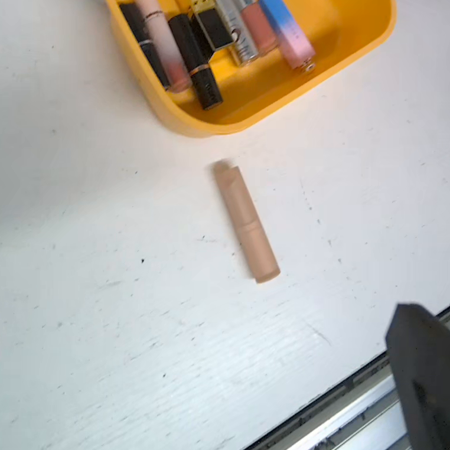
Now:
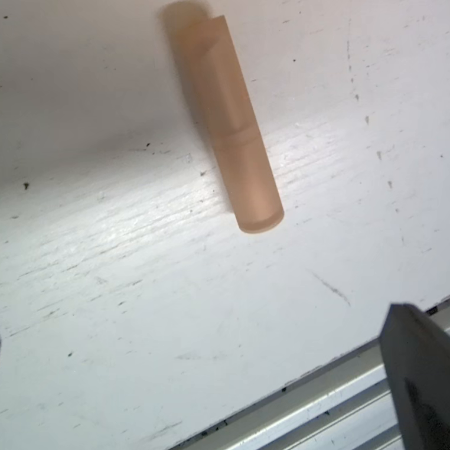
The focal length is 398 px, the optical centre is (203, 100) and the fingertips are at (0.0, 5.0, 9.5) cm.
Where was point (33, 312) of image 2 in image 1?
[144, 343]
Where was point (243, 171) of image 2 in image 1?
[254, 245]
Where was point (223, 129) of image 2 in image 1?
[241, 223]
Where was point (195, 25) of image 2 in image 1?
[225, 170]
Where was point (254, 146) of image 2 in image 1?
[258, 231]
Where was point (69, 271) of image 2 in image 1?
[164, 315]
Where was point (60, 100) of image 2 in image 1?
[161, 212]
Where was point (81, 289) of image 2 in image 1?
[170, 328]
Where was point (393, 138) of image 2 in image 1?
[335, 232]
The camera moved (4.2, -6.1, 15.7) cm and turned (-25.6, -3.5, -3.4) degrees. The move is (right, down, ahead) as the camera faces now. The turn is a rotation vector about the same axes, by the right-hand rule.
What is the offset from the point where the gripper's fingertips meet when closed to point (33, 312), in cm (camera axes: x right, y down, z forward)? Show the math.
Same point in image 1: (144, 343)
Lens distortion: small
With the camera's turn undone = (144, 343) rotated by (25.6, 3.5, 3.4) degrees = (168, 137)
Disparity in y = 137 - 312 = -175 px
Pixels from centre = 137 - 100 = 37 px
Depth = (focal length * move down - pixels from centre * move ahead) / disparity = (398 * (-6.1) - 37 * 15.7) / (-175) = (-2427.8 - 580.9) / (-175) = -3008.7 / (-175) = 17.2 cm
Right of the camera ~ -7.3 cm
Down from the camera ~ 8.6 cm
From the fingertips = (right, down, depth) - fingertips = (-7.3, 8.6, 17.2) - (0.0, 5.0, 9.5) = (-7.3, 3.6, 7.7) cm
Between the fingers? no
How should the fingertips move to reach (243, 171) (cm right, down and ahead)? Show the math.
Same point in image 1: (254, 245)
Lens distortion: small, but non-square pixels can throw off triangulation
Estimated depth ~ 15.9 cm
Right of the camera ~ 1.6 cm
Down from the camera ~ 2.6 cm
From the fingertips = (right, down, depth) - fingertips = (1.6, 2.6, 15.9) - (0.0, 5.0, 9.5) = (1.6, -2.4, 6.4) cm
Between the fingers? no
